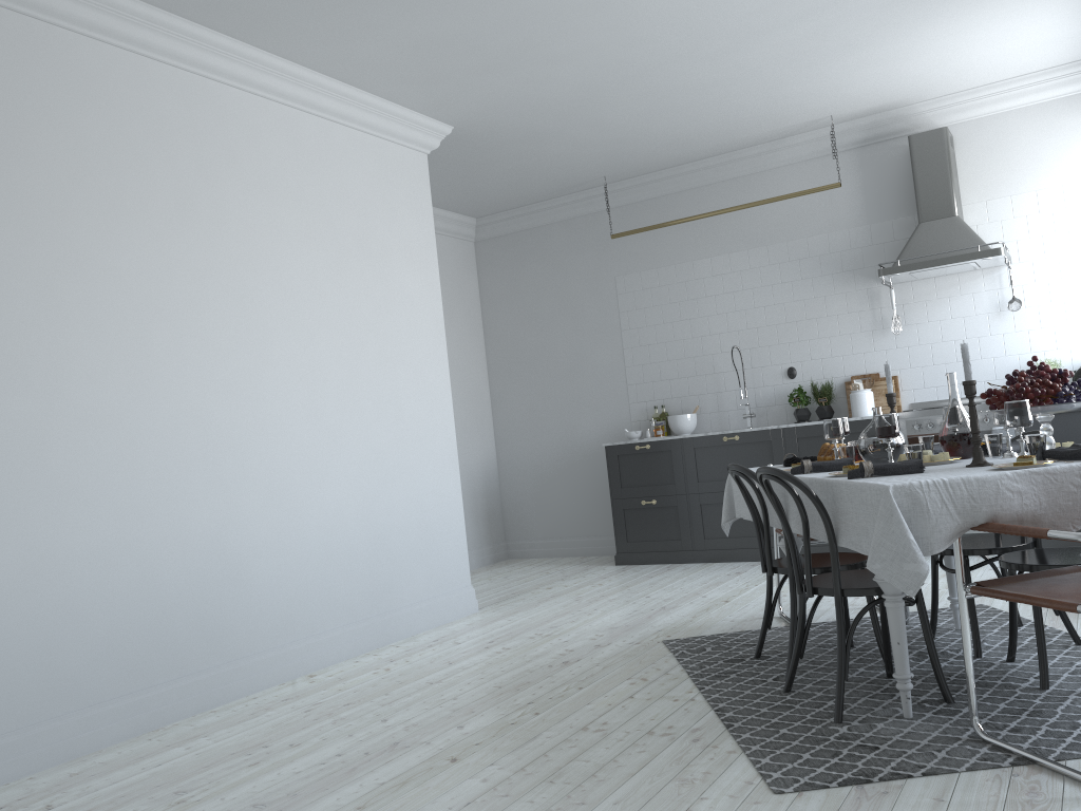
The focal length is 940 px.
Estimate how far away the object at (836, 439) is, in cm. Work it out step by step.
Edge pixels: (833, 417), (836, 459)
True span ≈ 18.3 cm
Span in pixels = √((836 − 833)² + (459 − 417)²) = 42 px
Depth = focal length × true span ÷ span in pixels = 940 × 18.3 ÷ 42 = 409.6 cm
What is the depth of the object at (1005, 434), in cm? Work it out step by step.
Edge pixels: (1000, 411), (1015, 459)
True span ≈ 18.9 cm
Span in pixels = √((1015 − 1000)² + (459 − 411)²) = 50 px
Depth = focal length × true span ÷ span in pixels = 940 × 18.9 ÷ 50 = 355.3 cm
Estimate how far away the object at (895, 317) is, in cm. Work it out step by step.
Edge pixels: (893, 286), (893, 334)
True span ≈ 37.0 cm
Span in pixels = 334 − 286 = 48 px
Depth = focal length × true span ÷ span in pixels = 940 × 37.0 ÷ 48 = 724.6 cm
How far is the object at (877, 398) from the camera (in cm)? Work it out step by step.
Edge pixels: (845, 396), (899, 396)
True span ≈ 42.2 cm
Span in pixels = 899 − 845 = 54 px
Depth = focal length × true span ÷ span in pixels = 940 × 42.2 ÷ 54 = 734.6 cm
